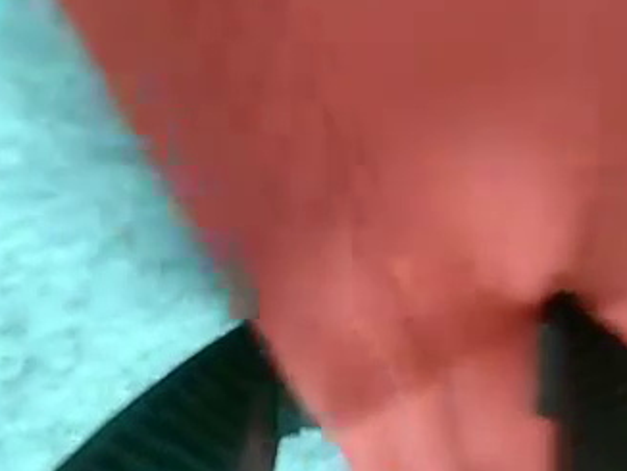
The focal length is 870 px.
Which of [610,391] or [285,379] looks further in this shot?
[285,379]

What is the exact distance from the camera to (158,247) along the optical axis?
112 mm

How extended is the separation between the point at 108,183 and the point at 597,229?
0.061 metres

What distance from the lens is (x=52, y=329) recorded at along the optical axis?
120mm

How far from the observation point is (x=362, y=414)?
0.431 feet

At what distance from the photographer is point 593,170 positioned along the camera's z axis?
0.106m

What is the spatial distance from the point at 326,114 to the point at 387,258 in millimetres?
25

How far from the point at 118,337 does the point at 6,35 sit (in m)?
0.048

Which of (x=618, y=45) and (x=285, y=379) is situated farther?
(x=285, y=379)

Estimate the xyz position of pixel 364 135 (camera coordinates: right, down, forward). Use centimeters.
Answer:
(0.6, -1.2, 10.2)

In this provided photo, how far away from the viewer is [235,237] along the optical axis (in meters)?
0.112

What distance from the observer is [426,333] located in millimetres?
124

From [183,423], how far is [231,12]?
0.155 ft

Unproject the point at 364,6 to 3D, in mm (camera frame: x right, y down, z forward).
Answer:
(5, -24, 90)

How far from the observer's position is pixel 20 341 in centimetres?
12.1

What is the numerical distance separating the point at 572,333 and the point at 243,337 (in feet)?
0.145

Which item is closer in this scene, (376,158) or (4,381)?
(376,158)

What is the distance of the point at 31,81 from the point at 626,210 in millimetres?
73

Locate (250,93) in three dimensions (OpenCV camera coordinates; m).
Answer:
(-0.007, -0.016, 0.097)

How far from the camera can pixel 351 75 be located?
9.6 centimetres

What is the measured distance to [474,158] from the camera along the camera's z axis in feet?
0.342
